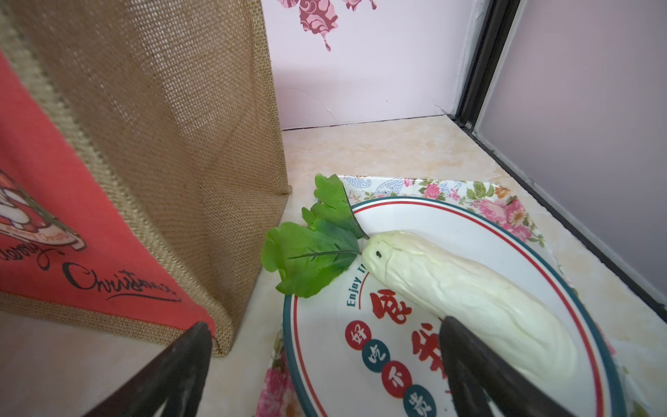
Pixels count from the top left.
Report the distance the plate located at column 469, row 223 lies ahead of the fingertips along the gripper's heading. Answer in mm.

131 millimeters in the pointing direction.

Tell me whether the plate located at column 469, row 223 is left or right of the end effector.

Right, judging by the image.

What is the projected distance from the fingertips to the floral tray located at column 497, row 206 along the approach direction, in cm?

Roughly 16.9 centimeters.

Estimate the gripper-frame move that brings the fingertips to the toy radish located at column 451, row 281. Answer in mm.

Using the gripper's own axes, the move from the fingertips to the toy radish located at column 451, row 281 is 83 millimeters to the right, 26 millimeters down and 55 millimeters forward.

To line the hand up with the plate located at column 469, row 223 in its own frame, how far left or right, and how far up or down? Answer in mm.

To center the plate located at column 469, row 223 on the tool axis, the gripper moves 137 millimeters to the right and 32 millimeters down.

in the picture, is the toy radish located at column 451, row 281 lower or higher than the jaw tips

The toy radish located at column 451, row 281 is higher in the picture.

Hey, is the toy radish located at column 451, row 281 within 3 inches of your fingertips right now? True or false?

False.

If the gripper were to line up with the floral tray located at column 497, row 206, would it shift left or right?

Should be right.

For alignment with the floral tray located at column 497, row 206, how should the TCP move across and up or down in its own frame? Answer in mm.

The gripper should go 190 millimeters to the right and 34 millimeters down.

